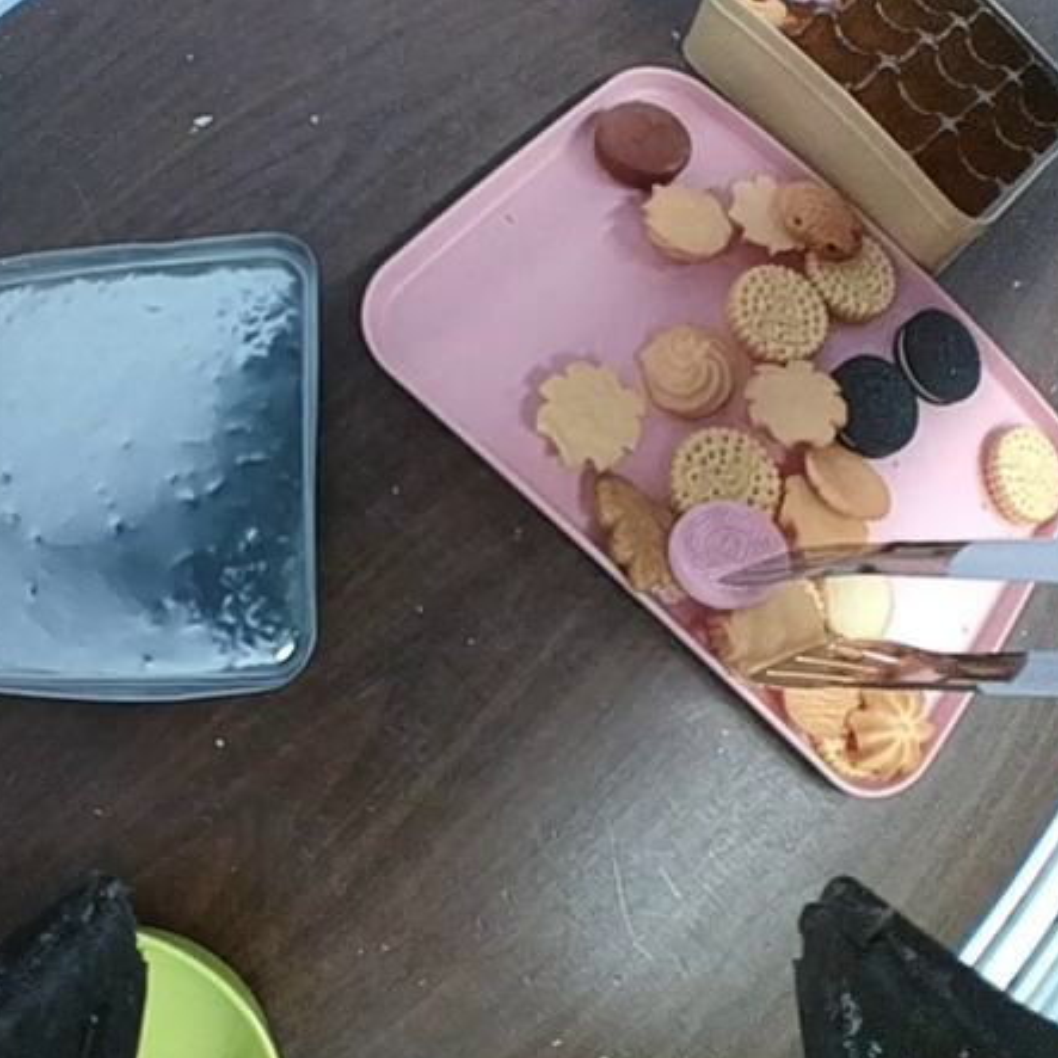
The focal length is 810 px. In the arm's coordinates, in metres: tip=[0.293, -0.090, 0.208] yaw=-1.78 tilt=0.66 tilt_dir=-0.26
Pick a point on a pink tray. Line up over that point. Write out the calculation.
Pink tray: at (490, 280)
Spot straight below the gripper: (449, 786)
Gap right in the picture ≈ 0.015 m
Gap up in the picture ≈ 0.203 m
Picture right, in the arm's axes = (cos(yaw), sin(yaw)) = (cos(-1.78), sin(-1.78)) = (-0.208, -0.978)
Picture up, in the arm's axes = (-sin(yaw), cos(yaw)) = (0.978, -0.208)
Move = gap right × picture right + gap up × picture up = 0.015 × (-0.208, -0.978) + 0.203 × (0.978, -0.208) = (0.195, -0.057) m
Target = tip + move = (0.293, -0.090) + (0.195, -0.057) = (0.488, -0.147) m
Distance to move = √(0.195² + (-0.057)²) = 0.203 m
Lined up before moving (within 0.02 m)? 0.203 ≥ 0.02, so no
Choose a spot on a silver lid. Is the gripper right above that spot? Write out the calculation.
Silver lid: at (111, 495)
Spot straight below the gripper: (449, 786)
Gap right in the picture ≈ -0.135 m
Gap up in the picture ≈ 0.107 m
Picture right, in the arm's axes = (cos(yaw), sin(yaw)) = (cos(-1.78), sin(-1.78)) = (-0.208, -0.978)
Picture up, in the arm's axes = (-sin(yaw), cos(yaw)) = (0.978, -0.208)
Move = gap right × picture right + gap up × picture up = -0.135 × (-0.208, -0.978) + 0.107 × (0.978, -0.208) = (0.133, 0.110) m
Target = tip + move = (0.293, -0.090) + (0.133, 0.110) = (0.426, 0.020) m
Distance to move = √(0.133² + 0.110²) = 0.173 m
Lined up (within 0.02 m)? 0.173 ≥ 0.02, so no
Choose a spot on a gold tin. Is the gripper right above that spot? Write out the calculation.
Gold tin: at (801, 101)
Spot straight below the gripper: (449, 786)
Gap right in the picture ≈ 0.162 m
Gap up in the picture ≈ 0.298 m
Picture right, in the arm's axes = (cos(yaw), sin(yaw)) = (cos(-1.78), sin(-1.78)) = (-0.208, -0.978)
Picture up, in the arm's axes = (-sin(yaw), cos(yaw)) = (0.978, -0.208)
Move = gap right × picture right + gap up × picture up = 0.162 × (-0.208, -0.978) + 0.298 × (0.978, -0.208) = (0.258, -0.220) m
Target = tip + move = (0.293, -0.090) + (0.258, -0.220) = (0.551, -0.310) m
Distance to move = √(0.258² + (-0.220)²) = 0.339 m
Lined up (within 0.02 m)? 0.339 ≥ 0.02, so no
